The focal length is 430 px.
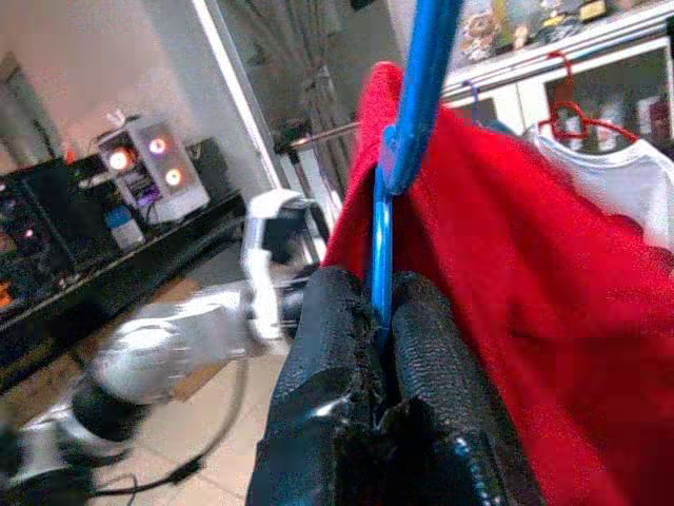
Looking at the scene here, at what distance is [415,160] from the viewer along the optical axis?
0.227 ft

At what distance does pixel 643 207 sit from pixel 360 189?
582 millimetres

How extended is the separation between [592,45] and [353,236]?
68.9cm

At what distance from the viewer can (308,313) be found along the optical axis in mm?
75

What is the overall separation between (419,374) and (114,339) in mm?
349

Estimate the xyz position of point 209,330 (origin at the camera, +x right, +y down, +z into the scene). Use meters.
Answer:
(-0.102, 0.067, 0.347)

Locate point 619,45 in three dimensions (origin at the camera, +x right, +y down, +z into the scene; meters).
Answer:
(0.407, -0.289, 0.589)

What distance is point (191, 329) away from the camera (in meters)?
0.347

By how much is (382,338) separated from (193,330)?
0.304m

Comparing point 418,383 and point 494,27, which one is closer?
point 418,383

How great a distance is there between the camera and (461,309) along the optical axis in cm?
9.2

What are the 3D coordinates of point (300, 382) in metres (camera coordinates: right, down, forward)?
(-0.005, 0.019, 0.062)

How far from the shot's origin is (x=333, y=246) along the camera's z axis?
3.90 inches

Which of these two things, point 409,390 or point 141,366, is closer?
point 409,390

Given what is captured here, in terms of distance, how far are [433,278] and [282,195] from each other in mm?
245

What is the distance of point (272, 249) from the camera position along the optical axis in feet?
1.050

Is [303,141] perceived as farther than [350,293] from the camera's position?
Yes

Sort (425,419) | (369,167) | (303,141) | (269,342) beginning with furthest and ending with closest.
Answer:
(303,141) > (269,342) > (369,167) > (425,419)

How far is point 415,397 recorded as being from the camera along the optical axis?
0.197 ft

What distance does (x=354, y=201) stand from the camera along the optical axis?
9.5 cm

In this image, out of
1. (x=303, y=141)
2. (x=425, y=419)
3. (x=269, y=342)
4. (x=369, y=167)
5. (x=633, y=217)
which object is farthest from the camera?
(x=303, y=141)

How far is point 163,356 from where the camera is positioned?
0.342m
